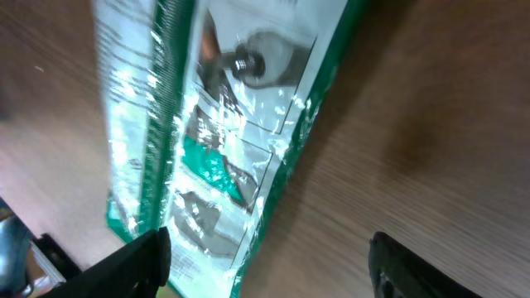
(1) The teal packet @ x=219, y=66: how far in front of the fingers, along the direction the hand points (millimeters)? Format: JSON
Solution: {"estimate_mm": 45}
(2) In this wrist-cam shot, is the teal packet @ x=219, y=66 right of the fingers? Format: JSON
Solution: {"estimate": false}
